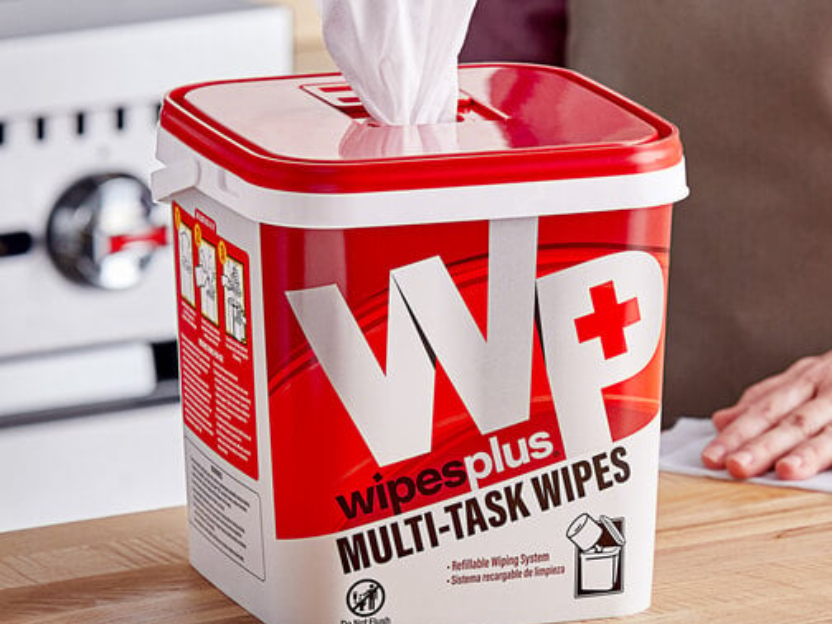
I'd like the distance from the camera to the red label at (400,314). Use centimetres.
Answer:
104.6
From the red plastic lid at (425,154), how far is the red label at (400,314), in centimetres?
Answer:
5.8
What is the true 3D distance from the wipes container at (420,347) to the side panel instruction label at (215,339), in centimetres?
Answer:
8.6
